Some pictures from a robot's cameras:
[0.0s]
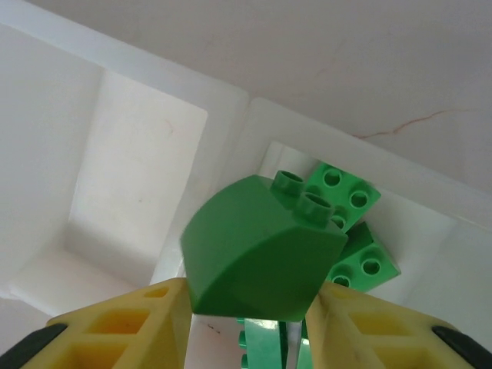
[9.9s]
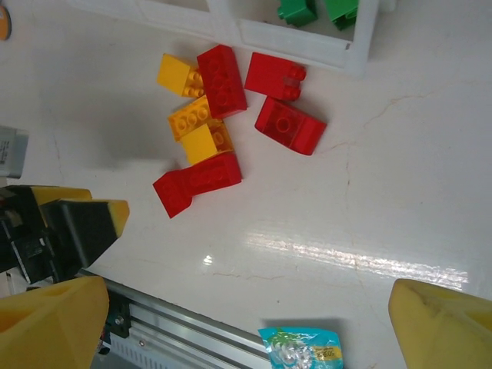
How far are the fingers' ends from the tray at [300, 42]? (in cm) 20.0 centimeters.
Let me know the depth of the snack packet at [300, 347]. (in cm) 31.2 centimeters.
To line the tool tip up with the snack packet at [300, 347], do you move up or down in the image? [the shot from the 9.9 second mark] Down.
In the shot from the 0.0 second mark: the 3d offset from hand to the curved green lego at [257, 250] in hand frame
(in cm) 0.2 centimeters to the right, then 2.4 centimeters up, then 0.9 centimeters back.
